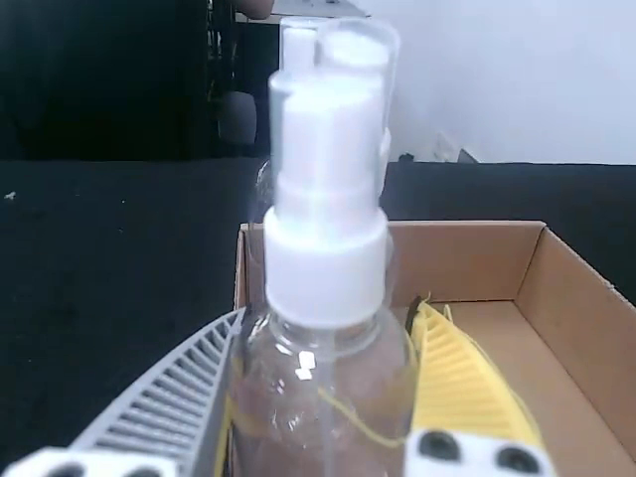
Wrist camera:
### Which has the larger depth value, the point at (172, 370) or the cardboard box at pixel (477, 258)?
the cardboard box at pixel (477, 258)

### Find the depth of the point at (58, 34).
44.1 cm

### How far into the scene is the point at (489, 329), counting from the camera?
25.0 cm

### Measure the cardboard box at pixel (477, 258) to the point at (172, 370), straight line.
19.0 cm

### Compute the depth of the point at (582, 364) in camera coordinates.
21.8 cm

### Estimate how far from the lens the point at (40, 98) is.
46.2 cm

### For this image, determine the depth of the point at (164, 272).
27.6 cm

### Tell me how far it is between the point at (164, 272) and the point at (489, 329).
19.2 cm

